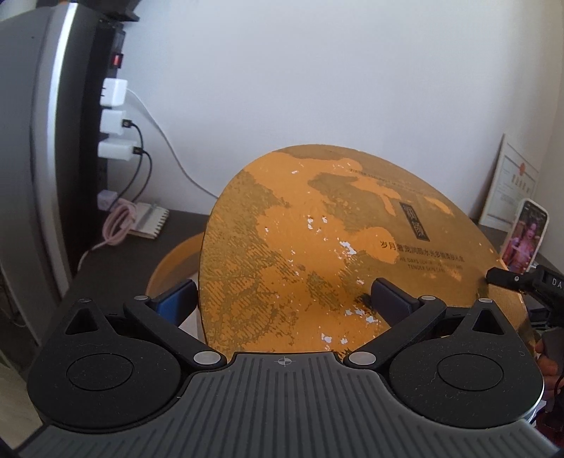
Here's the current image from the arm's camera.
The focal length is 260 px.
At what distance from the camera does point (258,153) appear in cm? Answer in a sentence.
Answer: The camera is 54.5cm from point (258,153).
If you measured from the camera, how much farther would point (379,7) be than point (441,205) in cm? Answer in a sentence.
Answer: Depth difference is 14.3cm.
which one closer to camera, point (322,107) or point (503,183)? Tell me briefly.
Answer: Closer: point (322,107)
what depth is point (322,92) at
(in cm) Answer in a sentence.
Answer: It's about 50.7cm away.
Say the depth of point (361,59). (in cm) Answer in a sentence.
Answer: It's 48.2cm away.
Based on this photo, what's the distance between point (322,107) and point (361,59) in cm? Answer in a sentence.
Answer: The distance is about 14.6cm.
